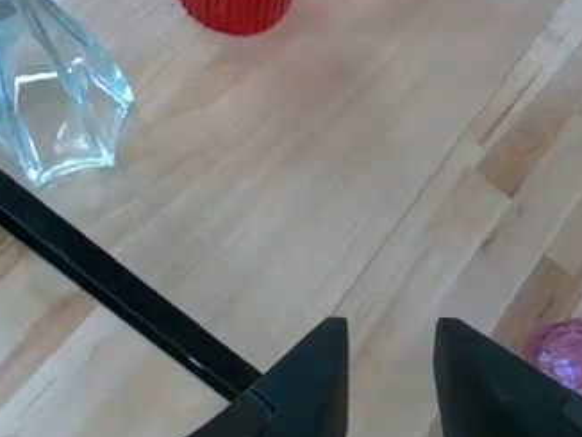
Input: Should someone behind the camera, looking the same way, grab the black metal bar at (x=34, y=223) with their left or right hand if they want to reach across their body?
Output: right
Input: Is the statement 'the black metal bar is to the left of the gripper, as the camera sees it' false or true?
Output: true
